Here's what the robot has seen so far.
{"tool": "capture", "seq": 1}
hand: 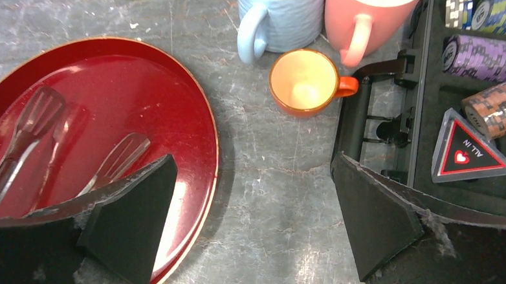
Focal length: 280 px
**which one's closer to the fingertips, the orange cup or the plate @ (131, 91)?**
the orange cup

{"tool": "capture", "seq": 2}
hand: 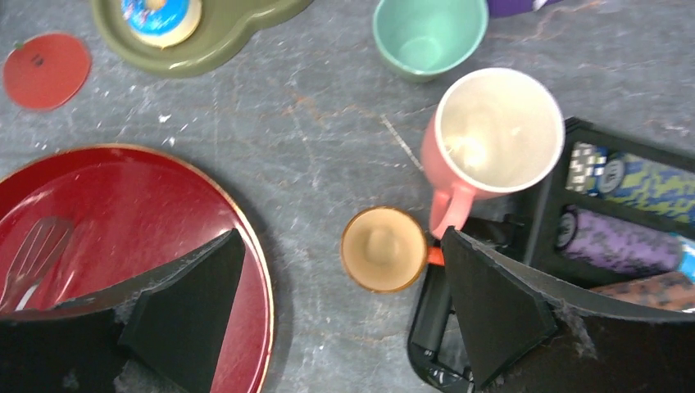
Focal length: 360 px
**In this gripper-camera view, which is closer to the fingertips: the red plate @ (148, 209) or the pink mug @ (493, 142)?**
the pink mug

